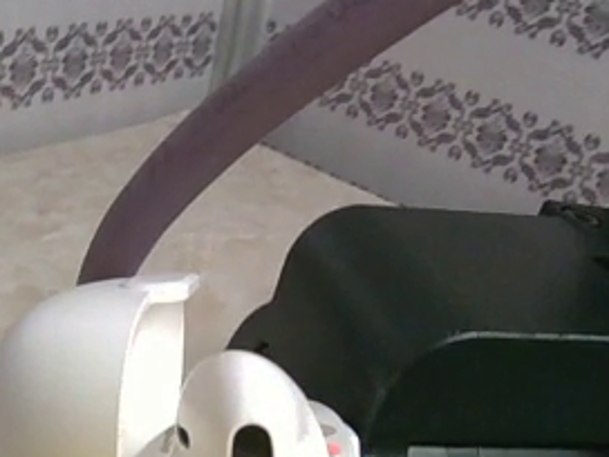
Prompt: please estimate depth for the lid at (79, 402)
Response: 3.0in

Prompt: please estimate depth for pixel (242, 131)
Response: 3.7in

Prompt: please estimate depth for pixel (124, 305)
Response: 3.2in

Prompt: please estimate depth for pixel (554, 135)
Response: 32.1in

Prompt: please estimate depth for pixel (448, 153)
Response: 34.5in

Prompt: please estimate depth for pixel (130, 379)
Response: 3.1in

